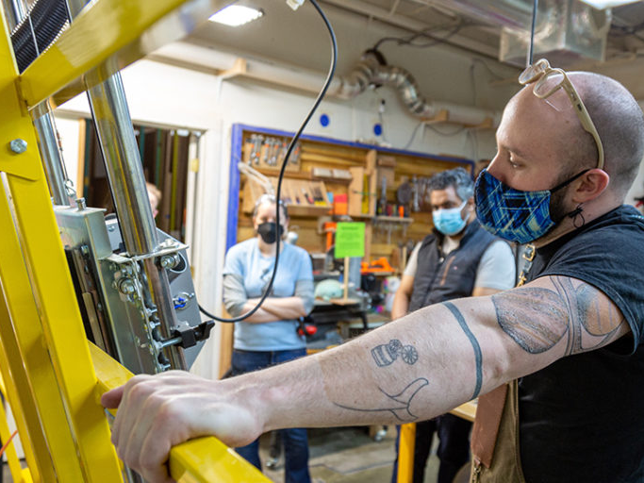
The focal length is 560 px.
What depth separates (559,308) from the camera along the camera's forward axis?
81 cm

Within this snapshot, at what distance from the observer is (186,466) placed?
57cm

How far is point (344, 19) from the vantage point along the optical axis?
17.2 feet

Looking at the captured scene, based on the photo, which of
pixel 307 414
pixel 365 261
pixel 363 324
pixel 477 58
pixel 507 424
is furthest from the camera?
pixel 477 58

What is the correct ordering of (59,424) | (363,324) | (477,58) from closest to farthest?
1. (59,424)
2. (363,324)
3. (477,58)

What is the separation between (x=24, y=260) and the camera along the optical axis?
2.79 ft

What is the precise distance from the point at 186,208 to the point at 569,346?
4.18 metres

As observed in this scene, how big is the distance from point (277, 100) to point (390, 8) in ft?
5.01

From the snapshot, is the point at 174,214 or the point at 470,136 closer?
the point at 174,214

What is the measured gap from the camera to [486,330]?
0.81 m

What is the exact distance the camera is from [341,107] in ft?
17.3

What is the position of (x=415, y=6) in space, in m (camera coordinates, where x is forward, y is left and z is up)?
(5.30, -0.89, 2.23)

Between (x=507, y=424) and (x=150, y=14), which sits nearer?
(x=150, y=14)

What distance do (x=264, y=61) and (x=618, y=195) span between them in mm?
3799

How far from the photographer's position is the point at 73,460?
0.85m

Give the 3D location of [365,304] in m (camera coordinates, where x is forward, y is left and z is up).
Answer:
(4.55, -0.35, -0.51)

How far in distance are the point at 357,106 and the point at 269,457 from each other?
3214 millimetres

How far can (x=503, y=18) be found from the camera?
3838 millimetres

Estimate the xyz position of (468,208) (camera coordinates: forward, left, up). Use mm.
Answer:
(2891, -761, 169)

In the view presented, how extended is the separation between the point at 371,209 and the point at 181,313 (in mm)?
4398

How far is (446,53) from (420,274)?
3924 millimetres

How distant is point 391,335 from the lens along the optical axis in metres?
0.77

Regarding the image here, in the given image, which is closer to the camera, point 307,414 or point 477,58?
point 307,414
